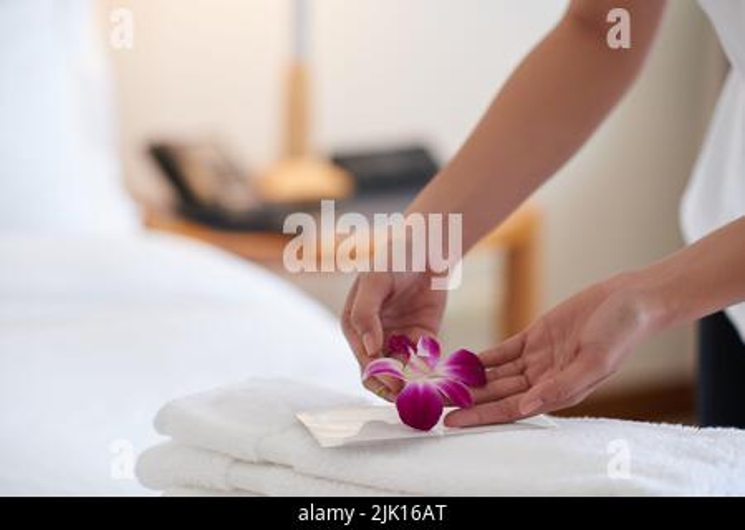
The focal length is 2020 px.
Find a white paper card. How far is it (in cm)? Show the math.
Position in the image: (389, 426)
Opposite edges: (297, 416), (555, 426)
Size in the image = √((555 − 297)² + (426 − 416)²) = 258 px
Actual size ≈ 15.4 cm
Depth = focal length × actual size ÷ size in the image = 2020 × 15.4 ÷ 258 = 120.6 cm
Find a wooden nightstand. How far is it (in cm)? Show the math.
Position in the image: (497, 240)
Opposite edges: (146, 224), (537, 270)
Size in the image = √((537 − 146)² + (270 − 224)²) = 394 px
Actual size ≈ 50.7 cm
Depth = focal length × actual size ÷ size in the image = 2020 × 50.7 ÷ 394 = 259.9 cm
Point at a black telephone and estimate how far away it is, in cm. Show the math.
Position in the image: (214, 187)
Opposite edges: (149, 146), (280, 231)
Size in the image = √((280 − 149)² + (231 − 146)²) = 156 px
Actual size ≈ 19.3 cm
Depth = focal length × actual size ÷ size in the image = 2020 × 19.3 ÷ 156 = 249.9 cm
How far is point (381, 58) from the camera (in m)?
2.774
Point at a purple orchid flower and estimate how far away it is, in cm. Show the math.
Position in the image: (427, 378)
Opposite edges: (366, 366), (485, 383)
Size in the image = √((485 − 366)² + (383 − 366)²) = 120 px
Actual size ≈ 7.3 cm
Depth = focal length × actual size ÷ size in the image = 2020 × 7.3 ÷ 120 = 122.9 cm
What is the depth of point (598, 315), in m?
1.161
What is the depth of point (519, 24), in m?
2.829
